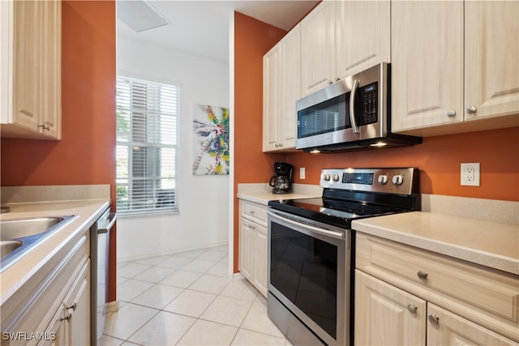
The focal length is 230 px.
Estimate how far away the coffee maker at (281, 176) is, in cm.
245.2
